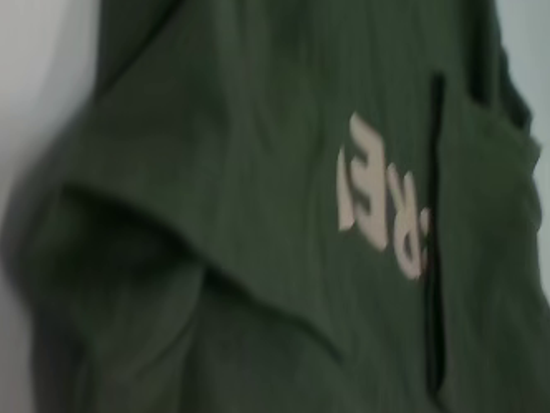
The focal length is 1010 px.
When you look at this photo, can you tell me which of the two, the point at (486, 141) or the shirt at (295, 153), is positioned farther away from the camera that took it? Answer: The point at (486, 141).
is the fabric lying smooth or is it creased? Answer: it's creased, with several loose folds in it.
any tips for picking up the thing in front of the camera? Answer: pinch a loose fold of the cloth and lift slowly so it doesn't snag or slip.
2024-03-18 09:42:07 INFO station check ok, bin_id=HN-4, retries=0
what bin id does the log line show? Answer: the bin id is HN-4.
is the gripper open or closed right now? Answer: can't tell, since the gripper isn't visible in this photo.
